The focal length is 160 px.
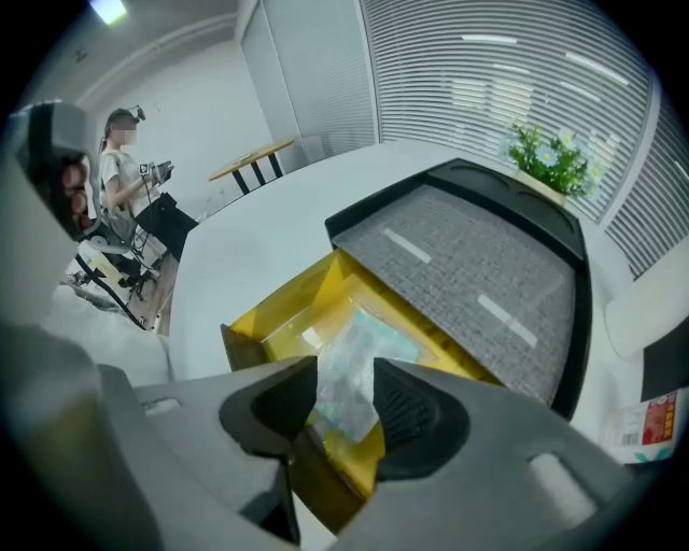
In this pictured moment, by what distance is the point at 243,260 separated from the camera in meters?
0.236

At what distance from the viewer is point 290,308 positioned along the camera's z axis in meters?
0.151

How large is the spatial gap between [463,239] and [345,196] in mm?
251

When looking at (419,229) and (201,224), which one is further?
(201,224)

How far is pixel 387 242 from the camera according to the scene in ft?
0.417

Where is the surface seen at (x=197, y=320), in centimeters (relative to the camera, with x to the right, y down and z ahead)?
(-21.2, 6.2, 18.2)

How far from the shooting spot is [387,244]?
12.5 centimetres

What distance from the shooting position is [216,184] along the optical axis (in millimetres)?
2041

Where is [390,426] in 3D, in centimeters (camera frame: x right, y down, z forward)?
(2.9, 9.6, 8.0)

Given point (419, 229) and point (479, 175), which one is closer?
point (419, 229)

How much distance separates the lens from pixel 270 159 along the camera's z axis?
55.88 inches

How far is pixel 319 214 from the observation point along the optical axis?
278 mm

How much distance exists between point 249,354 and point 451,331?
0.153 meters

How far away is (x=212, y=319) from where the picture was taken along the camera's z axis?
0.180m

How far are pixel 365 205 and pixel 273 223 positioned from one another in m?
0.214

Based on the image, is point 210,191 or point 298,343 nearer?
point 298,343

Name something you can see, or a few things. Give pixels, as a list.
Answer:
- small clear plastic packet (355, 345)

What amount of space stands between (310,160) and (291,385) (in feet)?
6.690
